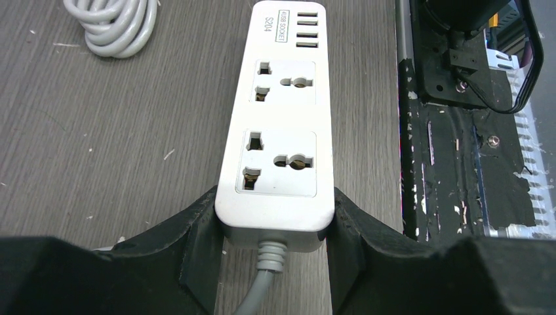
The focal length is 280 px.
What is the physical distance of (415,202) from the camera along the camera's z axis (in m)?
0.218

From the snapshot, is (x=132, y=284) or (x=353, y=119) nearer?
(x=132, y=284)

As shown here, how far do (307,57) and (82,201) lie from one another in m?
0.164

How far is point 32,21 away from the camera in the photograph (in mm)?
207

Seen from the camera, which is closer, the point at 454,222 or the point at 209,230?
the point at 209,230

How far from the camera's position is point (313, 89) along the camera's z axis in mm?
145

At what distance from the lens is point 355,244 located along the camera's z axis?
84mm

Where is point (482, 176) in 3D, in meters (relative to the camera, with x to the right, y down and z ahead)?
(0.169, 0.014, 0.232)

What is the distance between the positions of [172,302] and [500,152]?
0.278 metres

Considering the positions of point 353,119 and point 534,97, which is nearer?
point 353,119

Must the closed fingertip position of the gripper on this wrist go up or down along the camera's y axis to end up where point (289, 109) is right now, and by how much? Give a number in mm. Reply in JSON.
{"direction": "up", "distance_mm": 42}

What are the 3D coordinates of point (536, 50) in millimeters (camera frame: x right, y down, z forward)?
(236, -99, 257)

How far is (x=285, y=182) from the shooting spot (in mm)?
117

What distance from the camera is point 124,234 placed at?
0.177 meters

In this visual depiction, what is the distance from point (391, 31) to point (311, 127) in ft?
0.634

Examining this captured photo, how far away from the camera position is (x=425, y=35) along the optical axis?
0.258 metres

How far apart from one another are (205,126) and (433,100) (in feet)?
0.635

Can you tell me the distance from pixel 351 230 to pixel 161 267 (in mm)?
56

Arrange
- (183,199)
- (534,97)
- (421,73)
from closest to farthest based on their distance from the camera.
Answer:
(183,199), (421,73), (534,97)

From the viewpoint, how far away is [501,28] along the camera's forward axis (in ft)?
0.959

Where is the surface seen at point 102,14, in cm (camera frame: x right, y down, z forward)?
(-11.8, -9.7, 18.9)

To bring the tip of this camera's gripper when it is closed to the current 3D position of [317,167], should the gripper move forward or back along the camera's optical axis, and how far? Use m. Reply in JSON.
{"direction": "back", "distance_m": 0.029}

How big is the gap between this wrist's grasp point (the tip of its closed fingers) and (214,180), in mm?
63

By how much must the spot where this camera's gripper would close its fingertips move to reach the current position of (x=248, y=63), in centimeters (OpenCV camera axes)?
(-1.3, -7.0, 0.5)

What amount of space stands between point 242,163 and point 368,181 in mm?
127

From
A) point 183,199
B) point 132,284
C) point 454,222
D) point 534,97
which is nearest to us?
point 132,284

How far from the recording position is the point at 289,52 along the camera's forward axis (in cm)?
15.9
